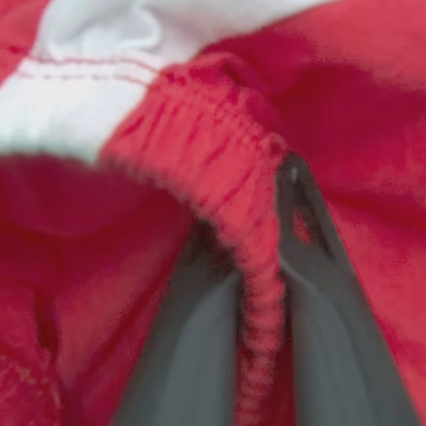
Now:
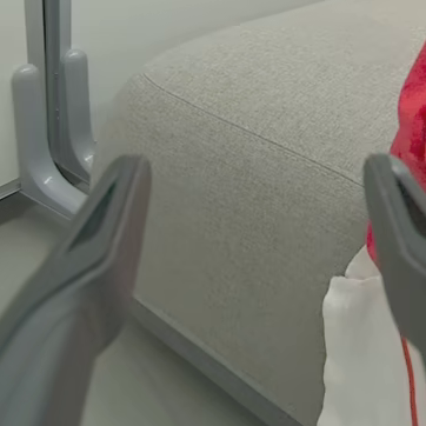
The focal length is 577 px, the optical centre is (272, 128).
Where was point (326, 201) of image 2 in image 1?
out of view
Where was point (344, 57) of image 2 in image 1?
out of view
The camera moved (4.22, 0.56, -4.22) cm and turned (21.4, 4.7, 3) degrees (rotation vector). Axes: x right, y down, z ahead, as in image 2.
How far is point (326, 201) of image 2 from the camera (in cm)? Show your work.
Match in image 1: out of view, so can't triangulate
Depth by eye ≈ 40.7 cm
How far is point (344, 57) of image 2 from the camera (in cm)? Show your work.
Match in image 1: out of view, so can't triangulate
Depth by eye ≈ 53.5 cm
